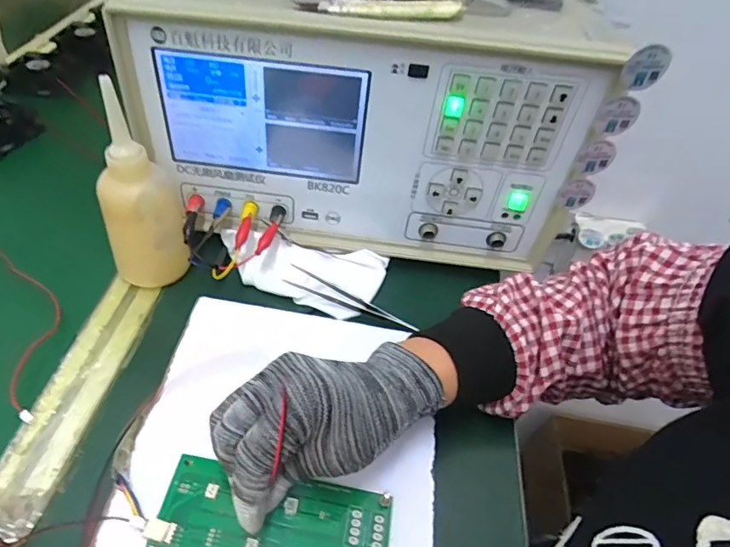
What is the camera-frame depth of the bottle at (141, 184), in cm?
38.9
